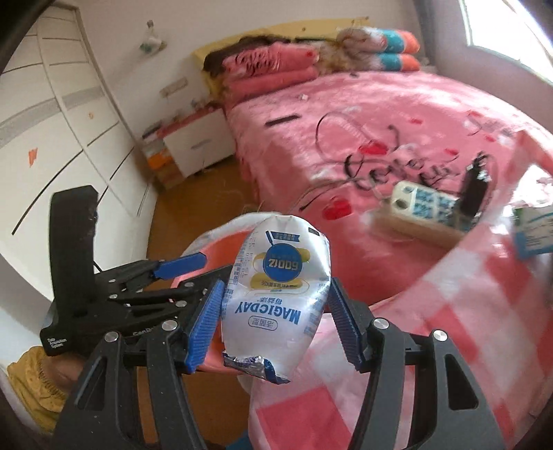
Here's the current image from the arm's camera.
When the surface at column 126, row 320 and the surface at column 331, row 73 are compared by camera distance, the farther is the surface at column 331, row 73.
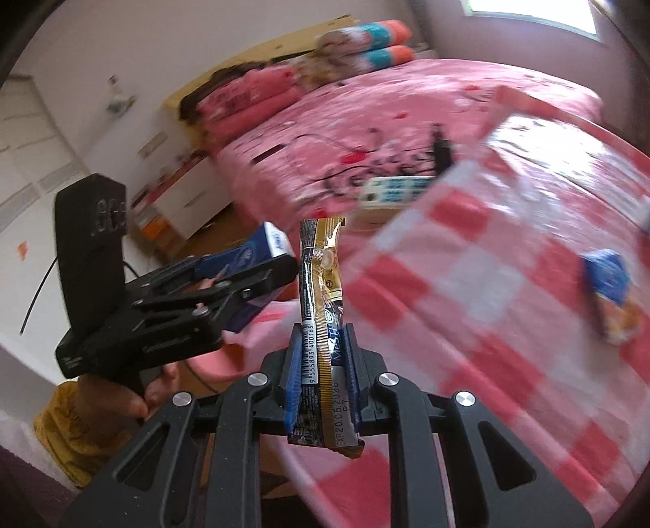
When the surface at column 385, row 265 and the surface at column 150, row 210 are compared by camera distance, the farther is the surface at column 150, row 210.
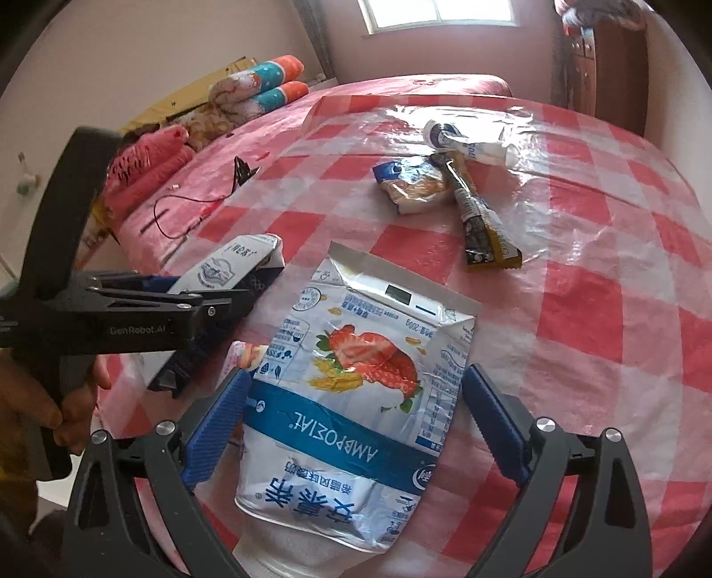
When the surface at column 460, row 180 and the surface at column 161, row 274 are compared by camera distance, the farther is the surface at column 161, row 274.
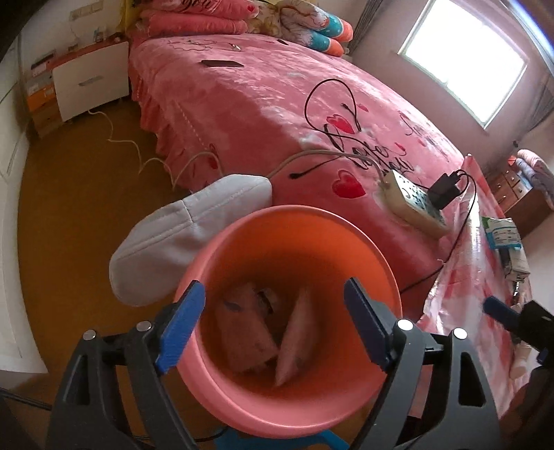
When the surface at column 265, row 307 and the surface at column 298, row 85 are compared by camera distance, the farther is the surface at column 298, row 85.
